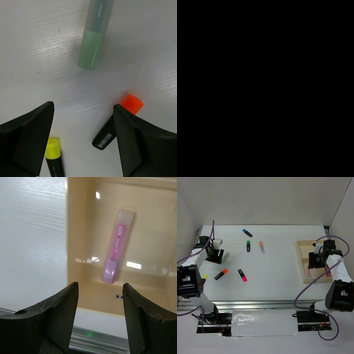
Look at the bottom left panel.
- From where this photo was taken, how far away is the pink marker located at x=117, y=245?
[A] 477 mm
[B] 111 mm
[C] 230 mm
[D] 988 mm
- [C]
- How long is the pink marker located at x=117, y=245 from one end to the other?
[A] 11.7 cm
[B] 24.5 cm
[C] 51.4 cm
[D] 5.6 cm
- [A]
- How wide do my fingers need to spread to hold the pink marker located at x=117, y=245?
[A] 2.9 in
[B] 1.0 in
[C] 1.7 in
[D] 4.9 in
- [B]
